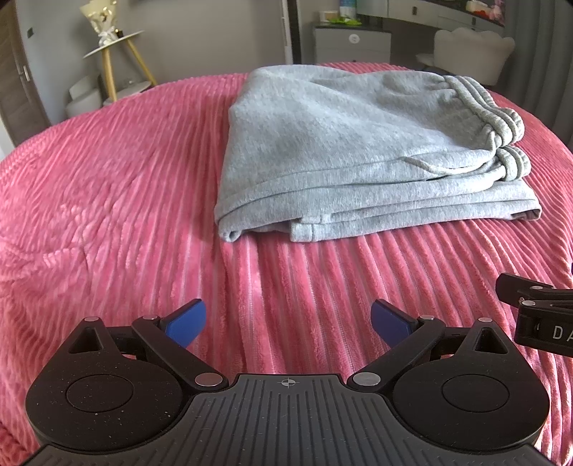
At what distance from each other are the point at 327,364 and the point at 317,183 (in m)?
0.122

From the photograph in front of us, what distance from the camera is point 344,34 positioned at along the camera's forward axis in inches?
40.19

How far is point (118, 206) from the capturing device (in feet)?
0.802

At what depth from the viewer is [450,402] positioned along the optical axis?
4.6 centimetres

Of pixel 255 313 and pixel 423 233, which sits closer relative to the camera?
pixel 255 313

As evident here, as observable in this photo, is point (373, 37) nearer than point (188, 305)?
No

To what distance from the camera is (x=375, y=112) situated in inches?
9.69

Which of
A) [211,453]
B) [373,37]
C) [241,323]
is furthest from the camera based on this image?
[373,37]

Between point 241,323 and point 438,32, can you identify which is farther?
point 438,32

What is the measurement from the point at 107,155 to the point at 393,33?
1427 mm

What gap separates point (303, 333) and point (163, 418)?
121 mm

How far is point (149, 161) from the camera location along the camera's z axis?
30.0 centimetres

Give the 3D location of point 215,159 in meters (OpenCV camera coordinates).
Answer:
(-0.082, -0.087, 0.285)

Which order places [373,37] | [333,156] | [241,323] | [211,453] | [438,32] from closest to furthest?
1. [211,453]
2. [241,323]
3. [333,156]
4. [438,32]
5. [373,37]

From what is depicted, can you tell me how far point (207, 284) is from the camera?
18.8 centimetres

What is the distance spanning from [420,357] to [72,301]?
0.254 m

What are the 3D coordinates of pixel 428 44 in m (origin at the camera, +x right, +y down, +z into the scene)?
(0.760, -1.037, 1.017)

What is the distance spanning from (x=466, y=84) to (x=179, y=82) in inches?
20.62

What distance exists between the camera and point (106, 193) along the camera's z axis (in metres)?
0.265

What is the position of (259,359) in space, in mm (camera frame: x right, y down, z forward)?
(-17, 73, 148)

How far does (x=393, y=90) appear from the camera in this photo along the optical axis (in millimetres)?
273

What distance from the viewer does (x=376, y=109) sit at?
0.251 metres

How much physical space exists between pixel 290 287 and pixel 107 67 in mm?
1776
